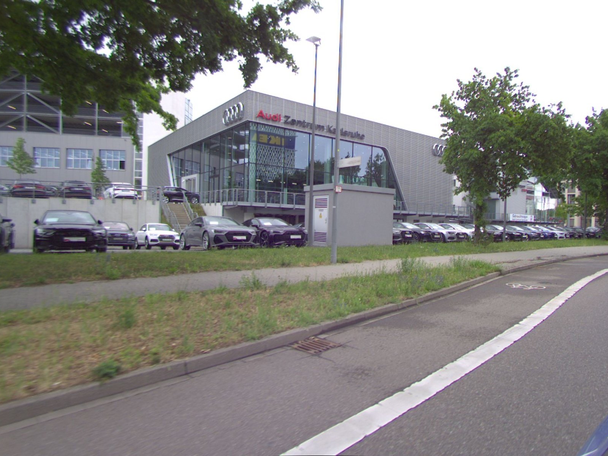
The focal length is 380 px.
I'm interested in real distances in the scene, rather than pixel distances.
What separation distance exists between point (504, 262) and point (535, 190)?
2316 inches

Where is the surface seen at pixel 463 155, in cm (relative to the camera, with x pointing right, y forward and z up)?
(754, 1742, 328)

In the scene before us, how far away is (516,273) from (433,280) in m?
4.69

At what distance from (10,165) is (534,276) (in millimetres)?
39437

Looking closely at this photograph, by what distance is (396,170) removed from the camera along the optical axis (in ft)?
137

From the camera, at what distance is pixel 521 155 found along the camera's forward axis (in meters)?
16.7

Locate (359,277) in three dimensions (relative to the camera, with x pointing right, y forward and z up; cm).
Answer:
(128, 861, -109)

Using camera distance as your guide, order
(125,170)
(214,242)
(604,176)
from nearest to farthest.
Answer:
1. (214,242)
2. (604,176)
3. (125,170)

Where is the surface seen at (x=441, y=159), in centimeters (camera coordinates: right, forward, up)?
(780, 2105, 374)

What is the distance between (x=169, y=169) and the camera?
50290 millimetres

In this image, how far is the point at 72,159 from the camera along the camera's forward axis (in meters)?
60.4

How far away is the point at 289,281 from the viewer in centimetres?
769

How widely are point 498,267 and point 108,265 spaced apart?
1058 centimetres

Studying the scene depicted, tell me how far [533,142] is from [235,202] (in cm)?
2028

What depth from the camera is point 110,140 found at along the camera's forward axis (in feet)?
197

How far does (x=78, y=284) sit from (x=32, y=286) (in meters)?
0.72

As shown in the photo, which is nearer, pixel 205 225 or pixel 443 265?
pixel 443 265

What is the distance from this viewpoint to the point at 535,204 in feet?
203

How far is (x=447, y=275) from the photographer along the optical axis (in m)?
9.25

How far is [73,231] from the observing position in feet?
37.4

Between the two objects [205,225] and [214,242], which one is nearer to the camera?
[214,242]

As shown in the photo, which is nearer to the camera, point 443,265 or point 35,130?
point 443,265

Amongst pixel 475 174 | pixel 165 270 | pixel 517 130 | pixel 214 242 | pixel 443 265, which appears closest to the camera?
pixel 165 270
